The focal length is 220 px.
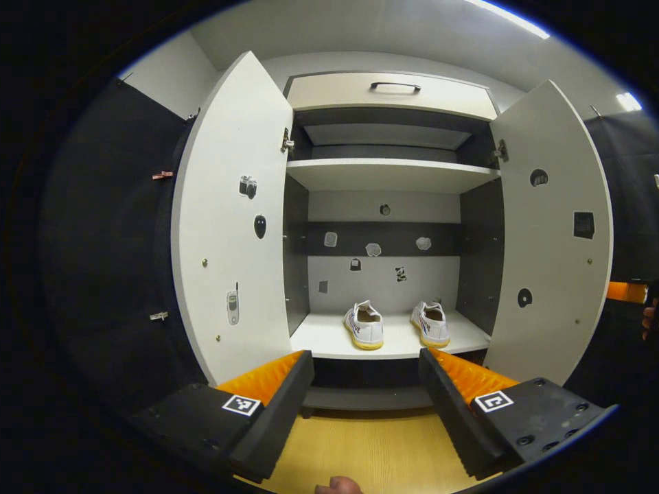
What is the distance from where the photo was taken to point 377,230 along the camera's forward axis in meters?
0.666

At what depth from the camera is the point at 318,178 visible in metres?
0.537

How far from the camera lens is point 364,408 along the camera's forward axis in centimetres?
39.4

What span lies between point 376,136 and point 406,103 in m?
0.203

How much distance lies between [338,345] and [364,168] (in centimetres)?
45.6

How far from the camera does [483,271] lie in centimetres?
45.3

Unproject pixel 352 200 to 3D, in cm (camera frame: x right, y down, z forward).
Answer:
(7.0, -16.8, 67.2)

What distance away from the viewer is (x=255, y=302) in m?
0.310

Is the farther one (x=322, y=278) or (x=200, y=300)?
(x=322, y=278)

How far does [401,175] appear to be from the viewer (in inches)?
19.01

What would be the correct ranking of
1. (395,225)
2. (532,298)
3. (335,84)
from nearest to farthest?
(532,298)
(335,84)
(395,225)

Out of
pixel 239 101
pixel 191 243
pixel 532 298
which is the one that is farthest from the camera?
pixel 532 298

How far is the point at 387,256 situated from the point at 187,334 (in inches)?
23.45

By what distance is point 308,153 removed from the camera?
0.612 m

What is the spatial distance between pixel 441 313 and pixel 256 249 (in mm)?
431

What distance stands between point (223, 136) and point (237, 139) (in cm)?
3.3

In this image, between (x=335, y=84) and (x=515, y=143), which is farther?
(x=335, y=84)

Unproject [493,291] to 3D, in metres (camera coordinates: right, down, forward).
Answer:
(0.375, 0.120, 0.394)

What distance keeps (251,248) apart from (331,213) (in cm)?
41.0

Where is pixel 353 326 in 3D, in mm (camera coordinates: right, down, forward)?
(52, 208, 475)

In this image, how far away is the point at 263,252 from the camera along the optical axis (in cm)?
34.6

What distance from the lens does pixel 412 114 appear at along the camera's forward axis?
40.5cm

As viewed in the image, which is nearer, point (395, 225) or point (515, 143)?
point (515, 143)
